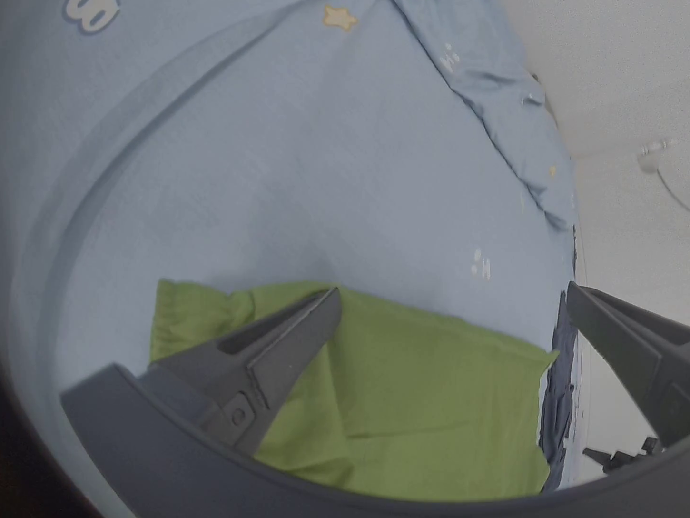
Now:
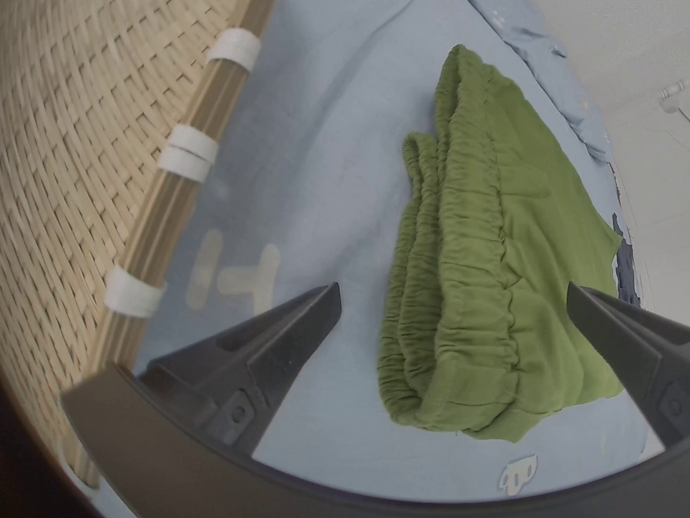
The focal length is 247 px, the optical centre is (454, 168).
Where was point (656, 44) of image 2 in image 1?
[645, 92]
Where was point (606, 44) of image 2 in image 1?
[592, 84]
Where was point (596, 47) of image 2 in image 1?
[582, 85]
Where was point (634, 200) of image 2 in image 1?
[591, 264]
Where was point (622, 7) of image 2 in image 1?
[617, 48]
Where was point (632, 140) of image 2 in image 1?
[601, 196]
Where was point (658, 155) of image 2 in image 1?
[626, 219]
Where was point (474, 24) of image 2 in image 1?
[394, 72]
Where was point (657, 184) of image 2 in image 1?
[619, 251]
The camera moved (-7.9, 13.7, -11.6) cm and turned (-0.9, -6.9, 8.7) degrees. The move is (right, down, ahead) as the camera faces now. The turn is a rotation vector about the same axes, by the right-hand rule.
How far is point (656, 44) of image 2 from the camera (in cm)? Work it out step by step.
Same point in image 1: (645, 92)
Lens distortion: too large to triangulate
Depth ≈ 125.9 cm
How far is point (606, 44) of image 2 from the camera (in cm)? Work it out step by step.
Same point in image 1: (592, 84)
Lens distortion: too large to triangulate
Depth ≈ 135.3 cm
